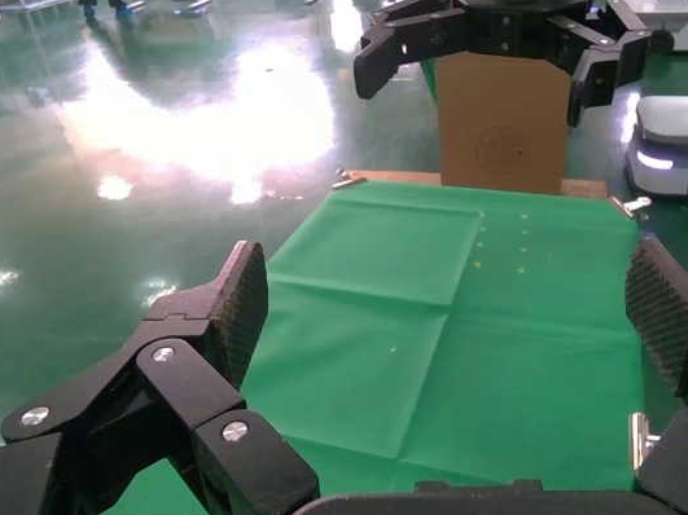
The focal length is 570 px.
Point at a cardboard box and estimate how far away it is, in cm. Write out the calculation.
Location: (502, 95)
Opposite edges: (438, 117), (566, 128)
Size in the image = sqrt((566 - 438)^2 + (128 - 117)^2) = 128 px
Physical size ≈ 36.2 cm
Distance = focal length * physical size / size in the image = 570 * 36.2 / 128 = 161.2 cm
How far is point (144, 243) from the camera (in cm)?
220.1
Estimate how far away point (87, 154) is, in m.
2.812
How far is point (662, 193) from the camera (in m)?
2.173
